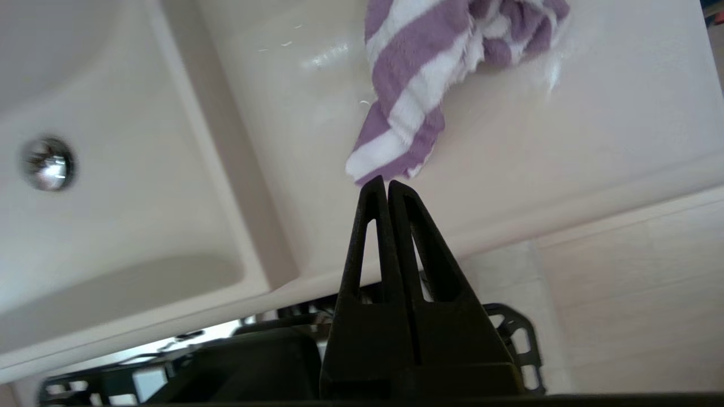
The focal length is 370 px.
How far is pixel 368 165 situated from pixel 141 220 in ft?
0.944

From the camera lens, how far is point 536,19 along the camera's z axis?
0.849 feet

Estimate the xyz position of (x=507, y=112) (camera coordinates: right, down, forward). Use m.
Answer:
(0.115, -0.074, 0.288)

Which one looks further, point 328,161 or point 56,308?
point 56,308

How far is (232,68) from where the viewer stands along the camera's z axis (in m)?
0.323

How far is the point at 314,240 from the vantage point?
1.121 ft

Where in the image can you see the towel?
[418, 79]

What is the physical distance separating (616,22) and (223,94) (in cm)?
31.8

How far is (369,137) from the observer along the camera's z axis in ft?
0.971

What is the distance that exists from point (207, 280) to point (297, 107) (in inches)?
8.36

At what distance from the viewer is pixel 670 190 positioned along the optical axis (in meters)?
0.276

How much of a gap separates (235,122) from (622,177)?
0.327 metres

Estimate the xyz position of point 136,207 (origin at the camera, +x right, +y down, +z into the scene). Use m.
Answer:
(-0.262, 0.004, 0.417)

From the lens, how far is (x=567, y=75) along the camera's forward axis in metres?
0.275

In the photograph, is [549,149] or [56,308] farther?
[56,308]

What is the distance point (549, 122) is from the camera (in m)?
0.284

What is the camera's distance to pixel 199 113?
0.973ft

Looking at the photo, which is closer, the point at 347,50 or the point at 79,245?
the point at 347,50
